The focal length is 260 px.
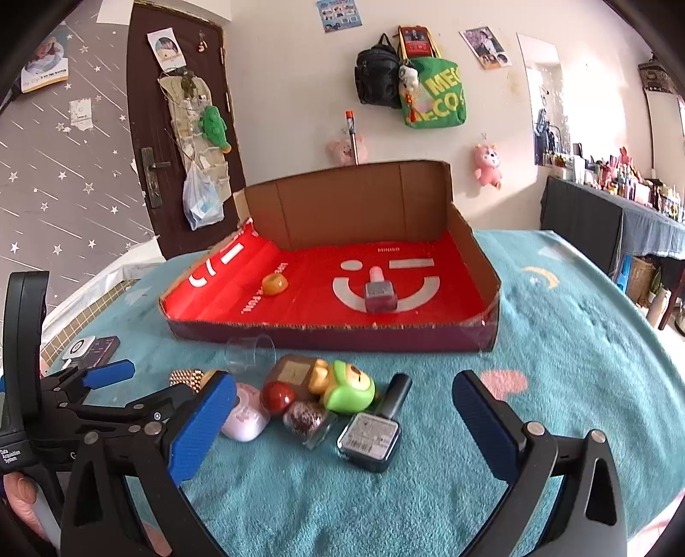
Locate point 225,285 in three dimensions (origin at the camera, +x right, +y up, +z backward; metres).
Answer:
(-0.173, 0.019, -0.357)

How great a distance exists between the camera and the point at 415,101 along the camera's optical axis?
36.83 inches

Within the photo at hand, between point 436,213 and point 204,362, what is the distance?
1.284 ft

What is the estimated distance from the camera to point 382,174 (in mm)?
377

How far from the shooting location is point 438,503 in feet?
0.37

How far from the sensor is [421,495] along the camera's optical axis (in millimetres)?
121

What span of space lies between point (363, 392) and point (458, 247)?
0.785ft

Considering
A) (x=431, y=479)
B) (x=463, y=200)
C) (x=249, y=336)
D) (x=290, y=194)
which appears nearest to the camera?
(x=431, y=479)

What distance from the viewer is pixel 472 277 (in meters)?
0.26

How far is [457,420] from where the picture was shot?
16.1 cm

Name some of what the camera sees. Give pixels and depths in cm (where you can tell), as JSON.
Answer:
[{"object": "pink nail polish bottle", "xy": [379, 291], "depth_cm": 27.7}, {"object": "cluttered side table", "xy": [612, 206]}, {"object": "cardboard box", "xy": [326, 336], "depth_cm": 22.2}, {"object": "dark door", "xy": [155, 107]}, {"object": "small amber cup", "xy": [275, 284], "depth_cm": 34.2}]

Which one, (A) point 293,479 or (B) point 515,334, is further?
(B) point 515,334

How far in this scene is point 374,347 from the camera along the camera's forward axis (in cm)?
22.7

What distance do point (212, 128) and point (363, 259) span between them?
1139mm

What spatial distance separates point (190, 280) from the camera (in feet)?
1.03

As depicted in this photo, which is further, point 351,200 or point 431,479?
point 351,200

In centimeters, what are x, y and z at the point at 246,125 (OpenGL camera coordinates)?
(-58.1, 103.2, -125.0)

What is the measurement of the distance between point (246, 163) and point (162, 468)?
5.543 feet
